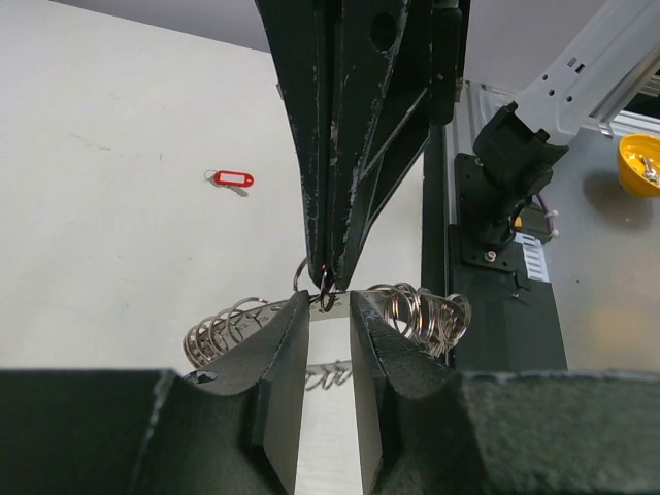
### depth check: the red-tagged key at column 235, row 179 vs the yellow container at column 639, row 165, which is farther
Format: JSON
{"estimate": "yellow container"}

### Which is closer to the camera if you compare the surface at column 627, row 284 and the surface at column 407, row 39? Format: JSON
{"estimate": "surface at column 407, row 39"}

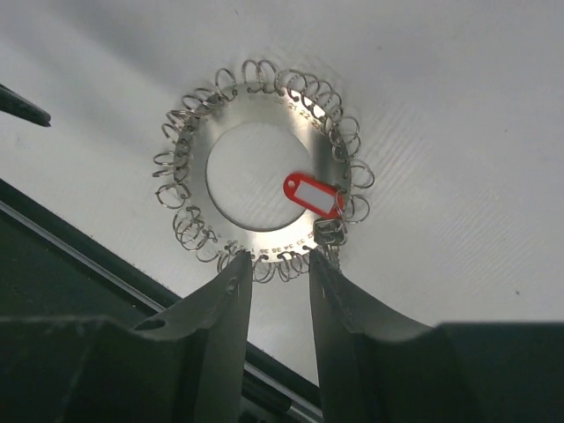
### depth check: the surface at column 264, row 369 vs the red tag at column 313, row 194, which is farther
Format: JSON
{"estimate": "surface at column 264, row 369"}

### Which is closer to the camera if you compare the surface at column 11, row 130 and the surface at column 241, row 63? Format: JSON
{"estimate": "surface at column 241, row 63"}

